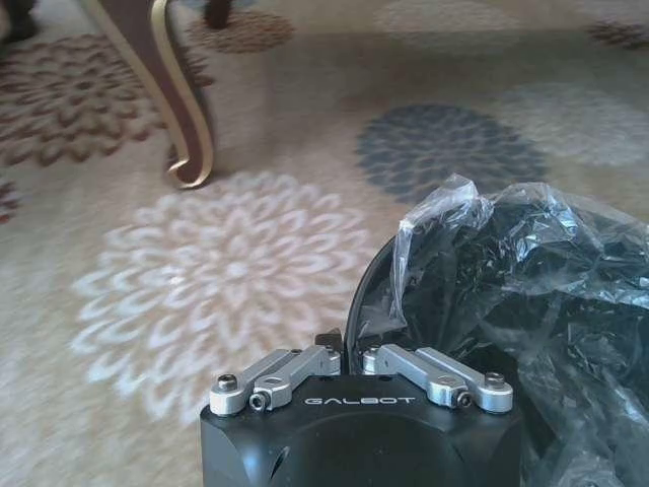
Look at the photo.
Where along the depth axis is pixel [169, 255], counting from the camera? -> 61.3 cm
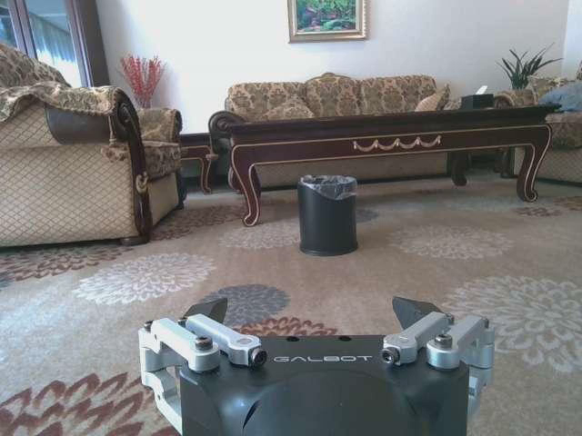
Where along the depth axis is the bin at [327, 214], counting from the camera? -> 126.7 cm
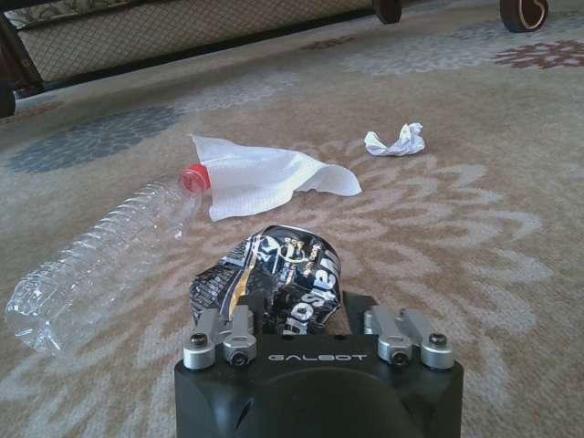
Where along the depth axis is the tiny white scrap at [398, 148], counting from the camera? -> 42.0 cm
